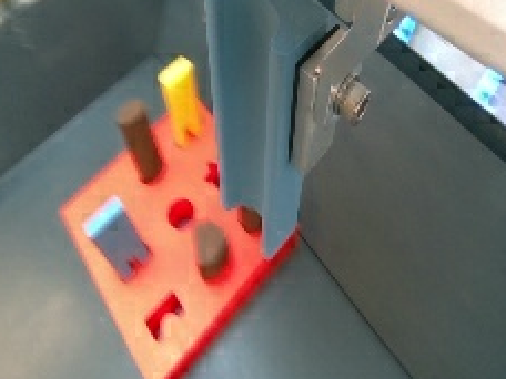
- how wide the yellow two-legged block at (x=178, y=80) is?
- 3.9 centimeters
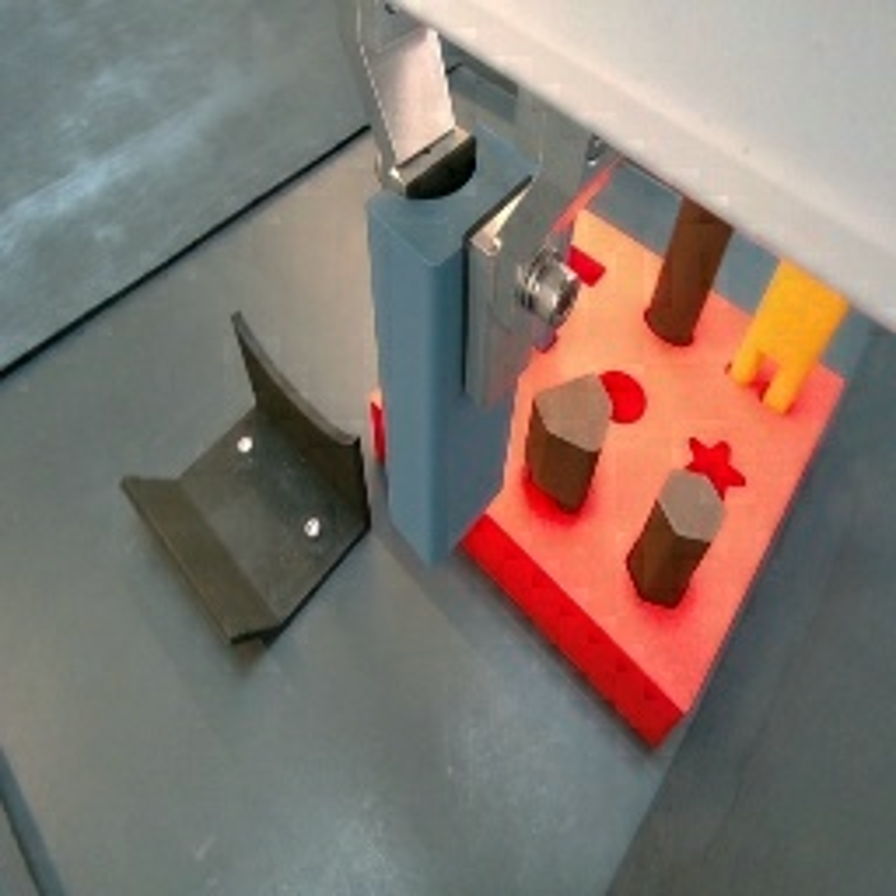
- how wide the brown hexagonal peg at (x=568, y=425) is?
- 3.8 centimeters
